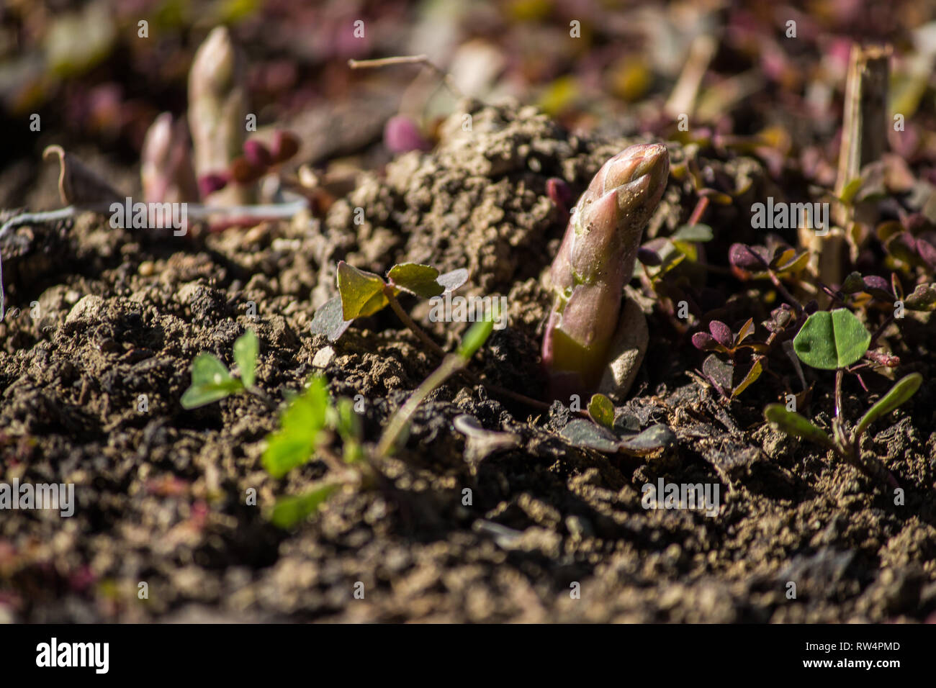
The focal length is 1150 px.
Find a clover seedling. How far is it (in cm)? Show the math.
Location: (841, 354)
Edges: (824, 311), (857, 468)
Span in the image = √((857 − 824)² + (468 − 311)²) = 160 px
Real span ≈ 3.4 cm
Distance from the camera = focal length × real span ÷ span in the image = 1150 × 3.4 ÷ 160 = 24.4 cm
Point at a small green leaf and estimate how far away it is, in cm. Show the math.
Location: (298, 430)
Edges: (272, 476), (324, 378)
Span in the image = √((324 − 272)² + (476 − 378)²) = 111 px
Real span ≈ 2.0 cm
Distance from the camera = focal length × real span ÷ span in the image = 1150 × 2.0 ÷ 111 = 20.7 cm
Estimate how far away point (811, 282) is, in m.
0.294
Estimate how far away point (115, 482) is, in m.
0.221
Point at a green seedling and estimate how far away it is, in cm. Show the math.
Location: (343, 421)
Edges: (270, 513), (492, 327)
Span in the image = √((492 − 270)² + (513 − 327)²) = 290 px
Real span ≈ 5.2 cm
Distance from the camera = focal length × real span ÷ span in the image = 1150 × 5.2 ÷ 290 = 20.6 cm
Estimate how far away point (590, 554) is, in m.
0.224
